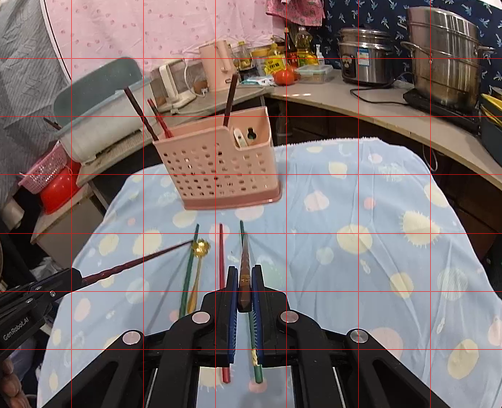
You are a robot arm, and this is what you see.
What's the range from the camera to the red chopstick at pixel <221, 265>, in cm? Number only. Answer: 30.1
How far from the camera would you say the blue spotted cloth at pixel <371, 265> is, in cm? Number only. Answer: 24.6
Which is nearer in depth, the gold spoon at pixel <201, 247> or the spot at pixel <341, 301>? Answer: spot at pixel <341, 301>
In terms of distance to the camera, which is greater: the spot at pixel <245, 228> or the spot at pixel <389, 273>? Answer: spot at pixel <245, 228>
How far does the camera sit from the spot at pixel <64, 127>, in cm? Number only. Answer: 52.7
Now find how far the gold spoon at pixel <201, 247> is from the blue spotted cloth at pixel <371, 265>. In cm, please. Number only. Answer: 23.9
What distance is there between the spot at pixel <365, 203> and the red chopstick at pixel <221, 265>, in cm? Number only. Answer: 23.4
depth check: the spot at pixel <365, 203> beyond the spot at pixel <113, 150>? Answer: No
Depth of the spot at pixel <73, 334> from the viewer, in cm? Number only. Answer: 23.7
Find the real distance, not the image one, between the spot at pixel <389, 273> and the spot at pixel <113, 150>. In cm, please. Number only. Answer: 84.1
